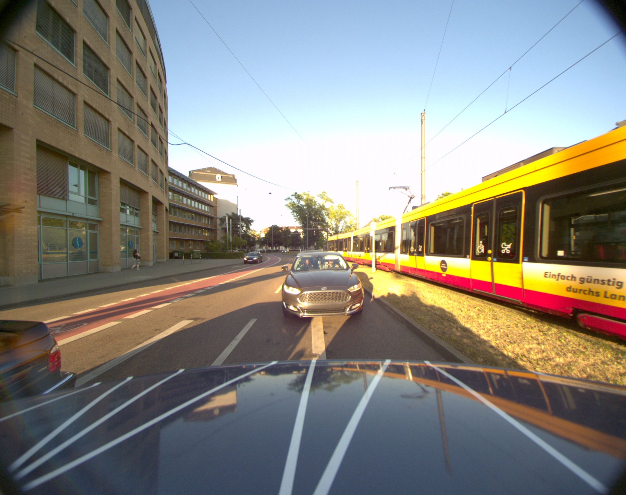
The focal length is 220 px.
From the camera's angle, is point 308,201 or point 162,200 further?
point 308,201

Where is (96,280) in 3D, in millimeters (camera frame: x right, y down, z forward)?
(-12094, 1675, 12184)

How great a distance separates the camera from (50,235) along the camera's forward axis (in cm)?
1163

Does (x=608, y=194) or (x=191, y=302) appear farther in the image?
(x=191, y=302)

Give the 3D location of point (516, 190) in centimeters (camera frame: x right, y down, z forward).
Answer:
(434, -128, 472)

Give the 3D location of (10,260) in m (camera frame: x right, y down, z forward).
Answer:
(-13.00, 0.47, 9.41)

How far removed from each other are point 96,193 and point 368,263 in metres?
19.4

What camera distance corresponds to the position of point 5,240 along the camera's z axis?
941 cm

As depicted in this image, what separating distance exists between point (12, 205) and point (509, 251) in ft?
58.8

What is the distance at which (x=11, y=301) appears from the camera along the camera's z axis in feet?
24.9

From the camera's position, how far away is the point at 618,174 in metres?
3.19

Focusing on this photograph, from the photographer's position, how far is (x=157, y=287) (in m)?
10.9

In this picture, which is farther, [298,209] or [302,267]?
[298,209]

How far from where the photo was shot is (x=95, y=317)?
234 inches

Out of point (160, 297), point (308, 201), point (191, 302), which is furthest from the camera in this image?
point (308, 201)

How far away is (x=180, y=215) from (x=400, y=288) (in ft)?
158

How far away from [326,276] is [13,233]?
13.9m

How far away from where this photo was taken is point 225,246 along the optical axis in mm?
43498

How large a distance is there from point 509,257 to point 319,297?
4256 millimetres

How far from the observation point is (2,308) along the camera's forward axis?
22.3 ft

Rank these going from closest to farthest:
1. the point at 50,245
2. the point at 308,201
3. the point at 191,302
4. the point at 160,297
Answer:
the point at 191,302
the point at 160,297
the point at 50,245
the point at 308,201

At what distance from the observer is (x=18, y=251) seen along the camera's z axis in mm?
9559

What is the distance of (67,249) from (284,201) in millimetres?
57319
